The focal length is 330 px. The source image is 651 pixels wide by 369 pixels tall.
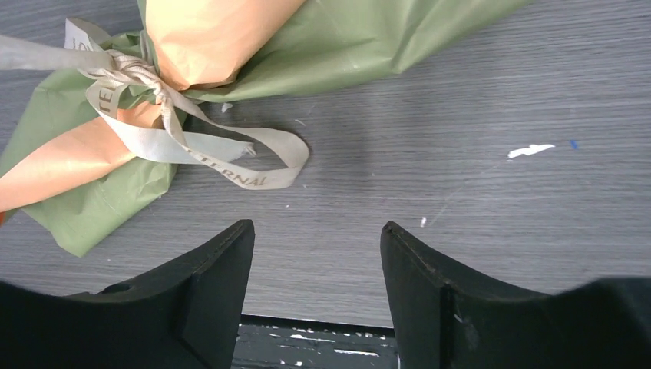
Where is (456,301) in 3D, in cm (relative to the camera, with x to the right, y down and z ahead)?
(2.7, 2.3, 6.7)

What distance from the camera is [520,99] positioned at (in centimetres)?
22.8

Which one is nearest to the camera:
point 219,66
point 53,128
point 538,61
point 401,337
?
point 401,337

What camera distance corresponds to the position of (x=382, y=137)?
0.253 m

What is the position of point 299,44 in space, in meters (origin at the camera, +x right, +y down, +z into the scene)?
(-0.013, -0.089, 0.204)

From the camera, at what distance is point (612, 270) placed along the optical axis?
0.778ft

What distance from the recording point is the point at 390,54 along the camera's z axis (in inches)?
7.07

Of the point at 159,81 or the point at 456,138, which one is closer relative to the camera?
the point at 159,81

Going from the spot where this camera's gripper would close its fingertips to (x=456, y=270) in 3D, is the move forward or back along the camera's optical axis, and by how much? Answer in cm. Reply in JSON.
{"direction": "back", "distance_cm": 5.9}

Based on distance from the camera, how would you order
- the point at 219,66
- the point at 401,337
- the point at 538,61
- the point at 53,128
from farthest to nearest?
1. the point at 53,128
2. the point at 538,61
3. the point at 219,66
4. the point at 401,337

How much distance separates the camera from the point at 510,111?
9.07 inches

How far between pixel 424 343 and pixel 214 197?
24.3cm

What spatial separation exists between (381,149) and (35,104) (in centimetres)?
27.6

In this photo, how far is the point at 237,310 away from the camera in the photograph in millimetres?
123

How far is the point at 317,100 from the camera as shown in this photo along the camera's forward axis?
0.845ft

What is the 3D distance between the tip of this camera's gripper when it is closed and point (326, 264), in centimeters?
14.3

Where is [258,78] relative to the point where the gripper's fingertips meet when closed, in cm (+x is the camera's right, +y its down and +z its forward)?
(-3.5, -8.5, 5.2)

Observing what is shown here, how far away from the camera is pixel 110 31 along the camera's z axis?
283 millimetres

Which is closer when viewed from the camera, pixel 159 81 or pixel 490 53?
pixel 159 81

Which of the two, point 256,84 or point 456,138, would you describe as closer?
point 256,84

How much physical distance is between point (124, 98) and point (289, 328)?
0.761 feet

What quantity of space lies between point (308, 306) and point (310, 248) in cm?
5.5

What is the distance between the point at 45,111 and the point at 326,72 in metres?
0.234

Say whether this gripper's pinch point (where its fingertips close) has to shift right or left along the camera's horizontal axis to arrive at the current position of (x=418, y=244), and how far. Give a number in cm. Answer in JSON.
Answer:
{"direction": "right", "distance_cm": 3.6}

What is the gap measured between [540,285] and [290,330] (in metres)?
0.210

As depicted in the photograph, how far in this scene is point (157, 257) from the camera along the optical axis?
32.1 centimetres

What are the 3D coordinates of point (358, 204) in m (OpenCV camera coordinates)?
(0.030, 0.012, 0.267)
